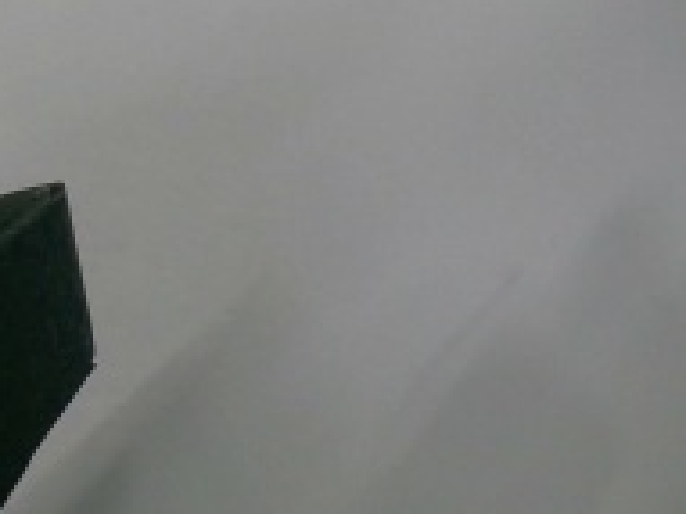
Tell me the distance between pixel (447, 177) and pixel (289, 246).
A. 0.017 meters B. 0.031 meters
B
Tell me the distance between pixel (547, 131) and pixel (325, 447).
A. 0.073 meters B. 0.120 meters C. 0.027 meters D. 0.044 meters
A
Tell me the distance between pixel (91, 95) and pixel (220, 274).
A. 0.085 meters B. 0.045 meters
B
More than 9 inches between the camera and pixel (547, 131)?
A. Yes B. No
B
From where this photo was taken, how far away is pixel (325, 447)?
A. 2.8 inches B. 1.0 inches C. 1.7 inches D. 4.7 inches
D
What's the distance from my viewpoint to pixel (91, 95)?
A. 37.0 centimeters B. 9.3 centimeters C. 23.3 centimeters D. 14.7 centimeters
D
